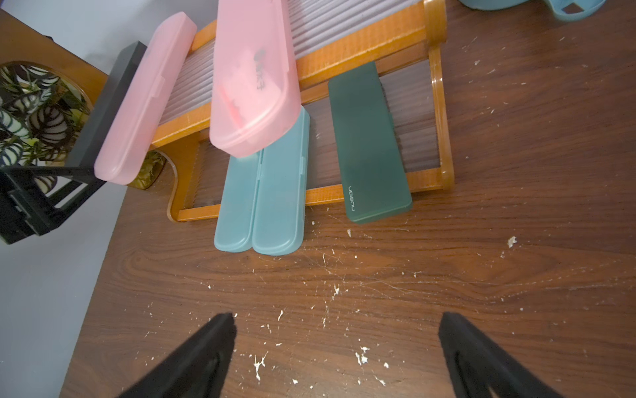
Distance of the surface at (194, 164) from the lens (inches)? 19.5 in.
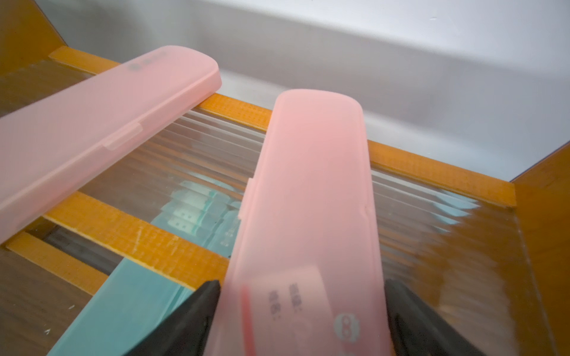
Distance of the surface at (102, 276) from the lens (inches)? 9.1 in.
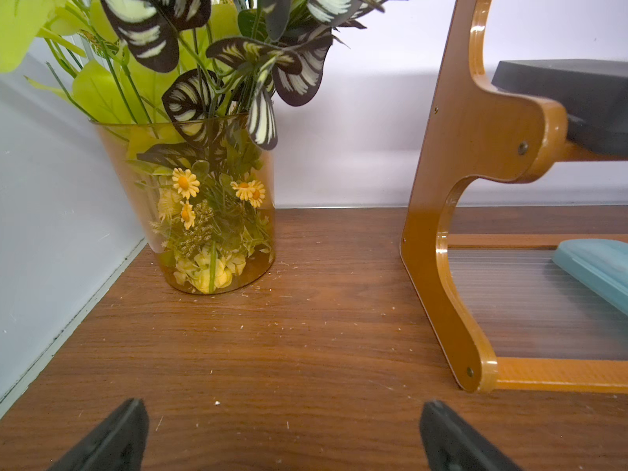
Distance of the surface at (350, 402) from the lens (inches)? 7.8 in.
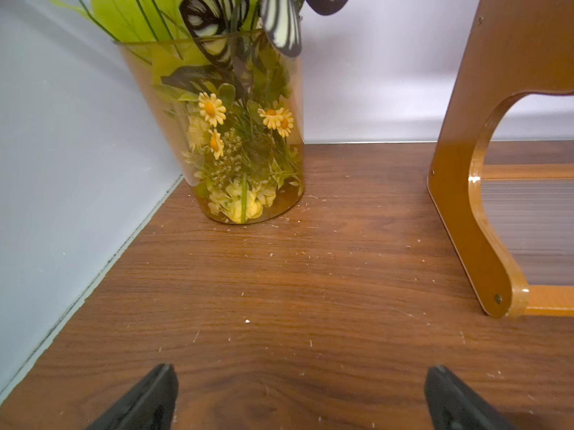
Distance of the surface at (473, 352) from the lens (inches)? 6.2 in.
